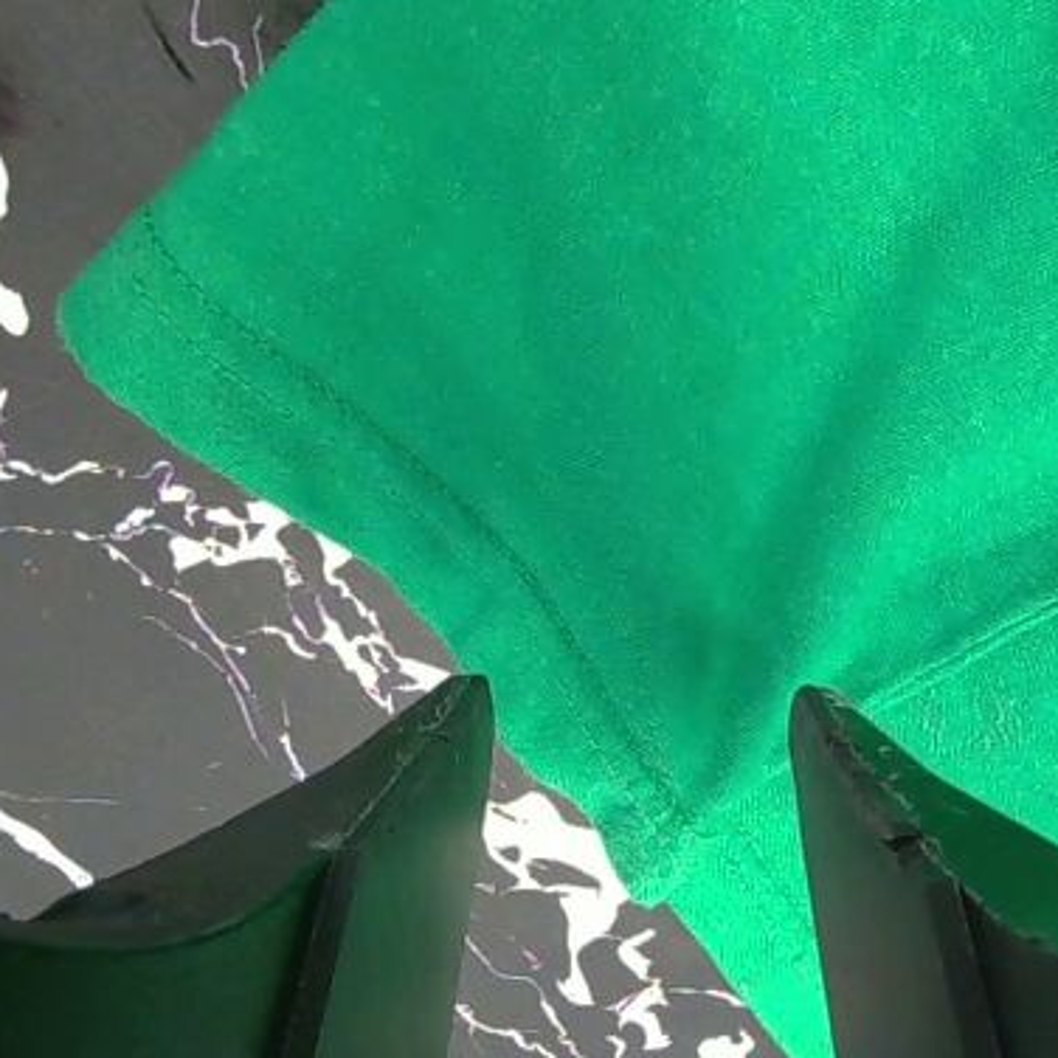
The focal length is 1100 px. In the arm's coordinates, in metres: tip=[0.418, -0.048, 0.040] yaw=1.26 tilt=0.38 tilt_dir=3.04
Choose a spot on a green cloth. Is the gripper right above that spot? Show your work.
Green cloth: at (977, 310)
Going straight down, the gripper lands at: (654, 631)
Gap right in the picture ≈ 0.042 m
Gap up in the picture ≈ 0.050 m
Picture right, in the arm's axes = (cos(yaw), sin(yaw)) = (cos(1.26), sin(1.26)) = (0.306, 0.952)
Picture up, in the arm's axes = (-sin(yaw), cos(yaw)) = (-0.952, 0.306)
Move = gap right × picture right + gap up × picture up = 0.042 × (0.306, 0.952) + 0.050 × (-0.952, 0.306) = (-0.035, 0.055) m
Goal = tip + move = (0.418, -0.048) + (-0.035, 0.055) = (0.383, 0.007) m
Distance to move = √((-0.035)² + 0.055²) = 0.065 m
Lined up (within 0.02 m)? 0.065 ≥ 0.02, so no
